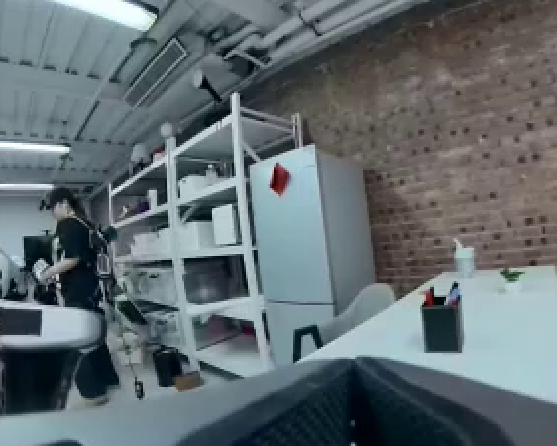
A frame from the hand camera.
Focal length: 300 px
1. Seen from the camera, which is farther off, the spot at pixel <530, 230> or the spot at pixel <151, 290>?
The spot at pixel <151, 290>
2. Seen from the camera, which is farther off, the spot at pixel <496, 185> or the spot at pixel <381, 248>?
The spot at pixel <381, 248>
3. Seen from the camera, which is farther off, the spot at pixel <111, 40> or the spot at pixel <452, 20>?
The spot at pixel <111, 40>
